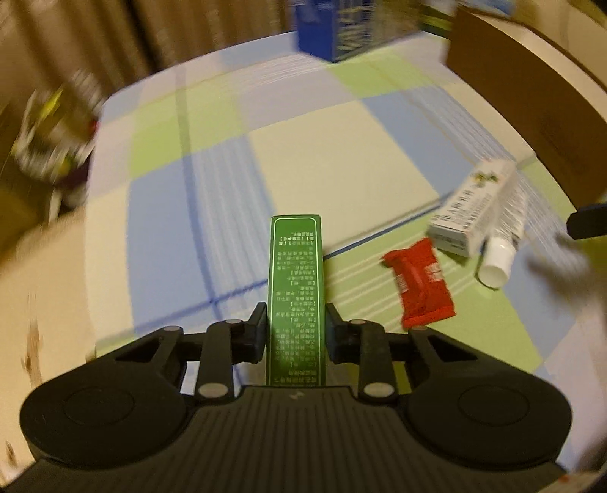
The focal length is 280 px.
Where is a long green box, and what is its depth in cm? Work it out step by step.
Pixel: (296, 283)
Edges: (268, 300), (324, 300)
Apparent size = 324 − 268 = 56 px
Actual size ≈ 2.7 cm
Depth = focal length × actual size / apparent size = 280 × 2.7 / 56 = 13.5 cm
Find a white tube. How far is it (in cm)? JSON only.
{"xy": [500, 248], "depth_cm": 18.2}
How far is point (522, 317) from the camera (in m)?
0.175
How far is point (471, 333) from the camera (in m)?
0.177
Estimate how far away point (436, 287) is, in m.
0.180
